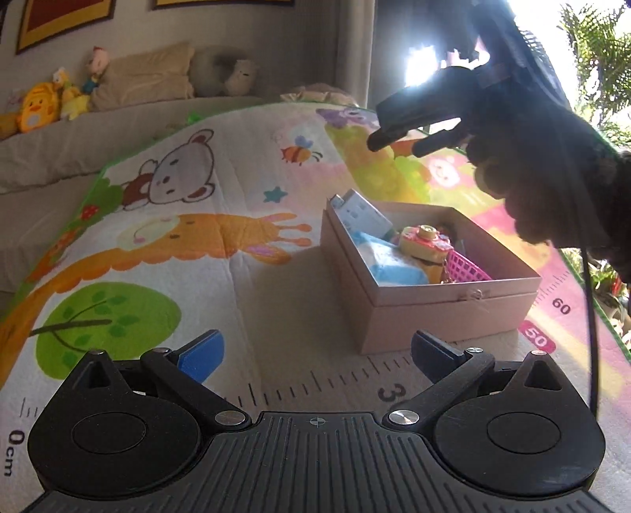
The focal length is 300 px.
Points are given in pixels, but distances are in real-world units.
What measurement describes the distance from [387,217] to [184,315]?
0.931 ft

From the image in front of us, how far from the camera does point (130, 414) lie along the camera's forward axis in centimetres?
5.4

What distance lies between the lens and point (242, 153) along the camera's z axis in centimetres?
58.9

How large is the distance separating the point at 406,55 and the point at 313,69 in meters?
0.418

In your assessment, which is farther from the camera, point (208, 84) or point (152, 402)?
point (208, 84)

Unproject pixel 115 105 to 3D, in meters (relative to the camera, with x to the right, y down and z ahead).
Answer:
(-0.834, -0.644, 0.889)

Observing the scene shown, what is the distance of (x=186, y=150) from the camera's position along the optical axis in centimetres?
61.9

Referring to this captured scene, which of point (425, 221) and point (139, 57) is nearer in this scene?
point (425, 221)

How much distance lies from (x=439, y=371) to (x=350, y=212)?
0.289 metres

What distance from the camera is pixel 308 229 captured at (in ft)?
1.450

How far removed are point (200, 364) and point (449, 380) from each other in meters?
0.094

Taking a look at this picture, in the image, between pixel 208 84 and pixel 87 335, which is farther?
pixel 208 84

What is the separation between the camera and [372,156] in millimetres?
561

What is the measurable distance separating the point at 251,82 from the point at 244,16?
0.382m

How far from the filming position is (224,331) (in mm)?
245

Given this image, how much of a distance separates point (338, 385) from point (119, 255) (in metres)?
0.312

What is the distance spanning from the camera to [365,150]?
566mm

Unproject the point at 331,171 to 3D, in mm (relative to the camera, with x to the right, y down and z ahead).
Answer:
(31, -174, 556)

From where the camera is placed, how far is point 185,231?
1.337 feet

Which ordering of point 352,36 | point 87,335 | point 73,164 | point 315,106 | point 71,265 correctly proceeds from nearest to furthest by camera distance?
point 87,335 → point 71,265 → point 315,106 → point 352,36 → point 73,164

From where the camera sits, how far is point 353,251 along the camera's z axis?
25.9 cm

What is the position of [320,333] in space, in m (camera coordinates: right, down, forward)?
(0.004, 0.065, 0.255)

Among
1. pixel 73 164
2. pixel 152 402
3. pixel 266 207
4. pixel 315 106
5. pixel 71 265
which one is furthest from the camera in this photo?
pixel 73 164
